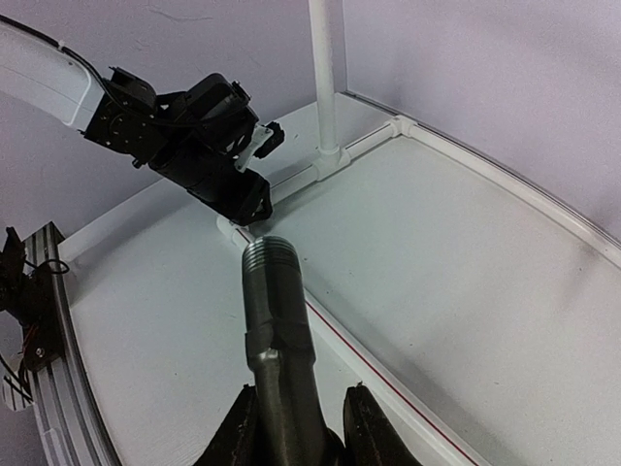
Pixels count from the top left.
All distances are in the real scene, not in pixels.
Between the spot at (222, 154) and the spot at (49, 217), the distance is 0.427 m.
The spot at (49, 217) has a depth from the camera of 0.509 m.
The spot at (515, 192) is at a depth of 0.469 m.
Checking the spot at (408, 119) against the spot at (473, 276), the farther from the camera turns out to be the spot at (408, 119).
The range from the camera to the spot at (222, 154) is 0.352 m.
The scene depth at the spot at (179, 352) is 0.360 m.
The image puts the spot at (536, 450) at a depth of 0.231 m.
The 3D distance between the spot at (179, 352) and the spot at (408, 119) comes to 0.547 m.
